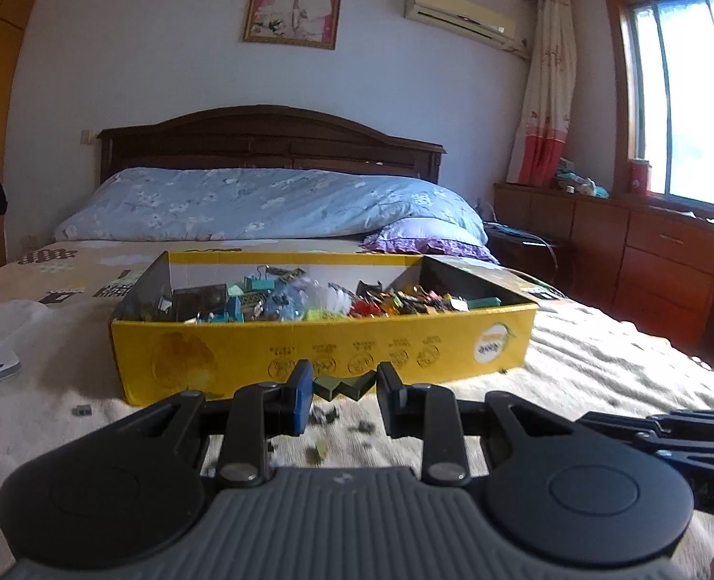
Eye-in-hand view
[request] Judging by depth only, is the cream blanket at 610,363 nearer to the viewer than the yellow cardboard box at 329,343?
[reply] No.
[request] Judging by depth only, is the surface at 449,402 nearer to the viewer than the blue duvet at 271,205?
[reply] Yes.
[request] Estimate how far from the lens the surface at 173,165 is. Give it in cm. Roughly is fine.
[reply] 177 cm.
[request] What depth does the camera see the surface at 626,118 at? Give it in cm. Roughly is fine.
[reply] 154 cm.
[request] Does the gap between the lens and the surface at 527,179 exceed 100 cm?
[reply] Yes.
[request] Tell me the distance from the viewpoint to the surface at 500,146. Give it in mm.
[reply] 2287 mm.
